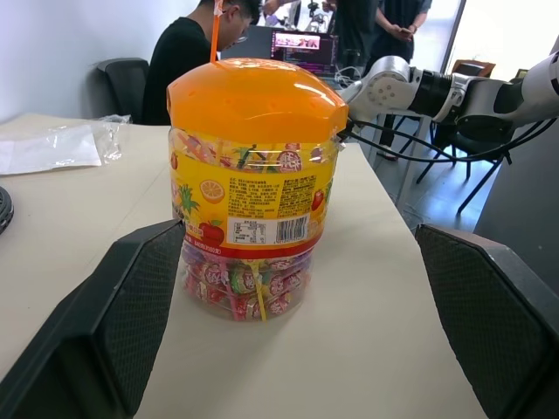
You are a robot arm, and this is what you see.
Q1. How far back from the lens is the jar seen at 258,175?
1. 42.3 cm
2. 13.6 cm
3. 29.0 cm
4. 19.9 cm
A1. 4

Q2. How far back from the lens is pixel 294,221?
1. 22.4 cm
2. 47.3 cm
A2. 1

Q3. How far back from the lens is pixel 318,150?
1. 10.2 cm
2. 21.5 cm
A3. 2

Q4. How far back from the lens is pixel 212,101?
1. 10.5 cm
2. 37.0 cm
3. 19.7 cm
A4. 3

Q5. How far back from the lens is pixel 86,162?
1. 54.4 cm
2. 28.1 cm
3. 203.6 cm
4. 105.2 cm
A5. 1

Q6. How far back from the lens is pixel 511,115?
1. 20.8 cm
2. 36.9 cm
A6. 2

